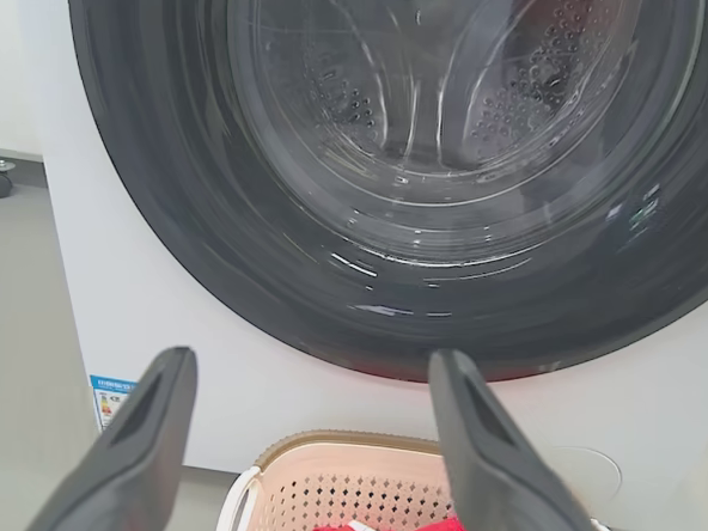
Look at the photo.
Give me the depth of the surface at (58, 127).
Answer: 16.6 inches
In this picture, how far from the camera is the surface at (361, 209)?
Answer: 18.2 inches
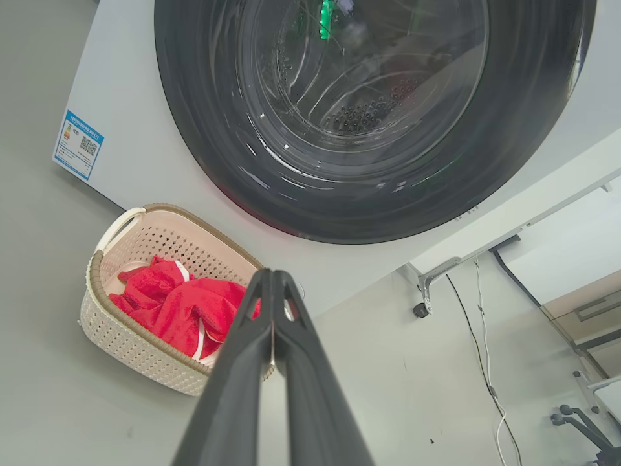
Give me the depth of the surface at (549, 31).
Answer: 12.8 inches
In this picture, how far from the camera is the surface at (222, 92)?
Answer: 15.7 inches
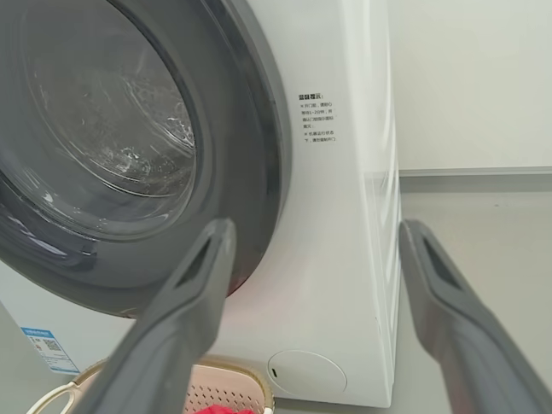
Give me the depth of the surface at (289, 255).
Answer: 17.8 inches
In this picture, how far from the camera is the surface at (103, 290)?
Answer: 19.9 inches
